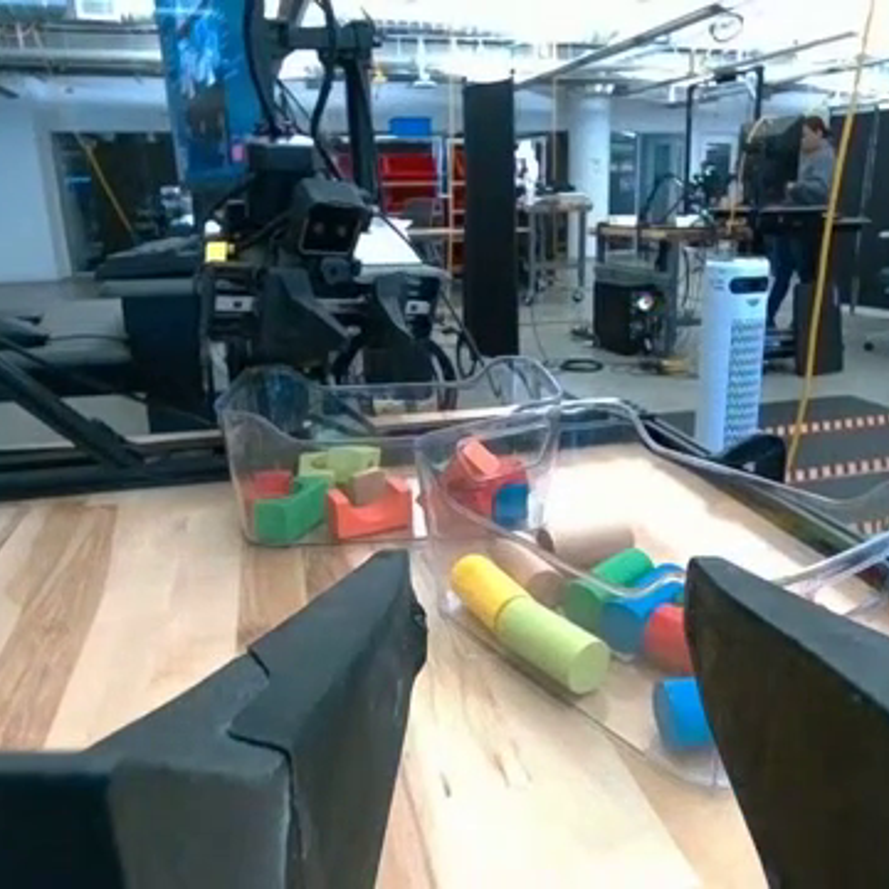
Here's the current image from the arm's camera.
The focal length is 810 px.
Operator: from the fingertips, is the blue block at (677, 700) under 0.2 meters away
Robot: nope
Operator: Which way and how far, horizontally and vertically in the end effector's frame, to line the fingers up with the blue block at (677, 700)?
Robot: 0.078 meters to the right, 0.180 meters down
